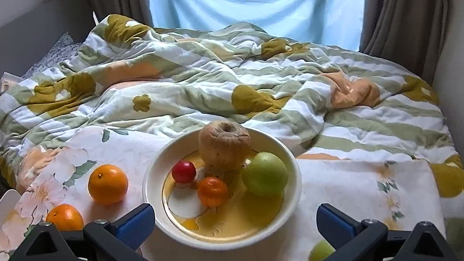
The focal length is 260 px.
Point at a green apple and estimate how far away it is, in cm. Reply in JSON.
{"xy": [265, 175], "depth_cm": 29.7}
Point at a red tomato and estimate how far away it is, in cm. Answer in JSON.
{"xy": [183, 172], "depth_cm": 32.9}
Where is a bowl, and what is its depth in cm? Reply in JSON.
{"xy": [185, 144], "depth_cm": 37.4}
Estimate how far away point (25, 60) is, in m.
0.952
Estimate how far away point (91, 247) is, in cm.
7.7
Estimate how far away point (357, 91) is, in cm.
79.2
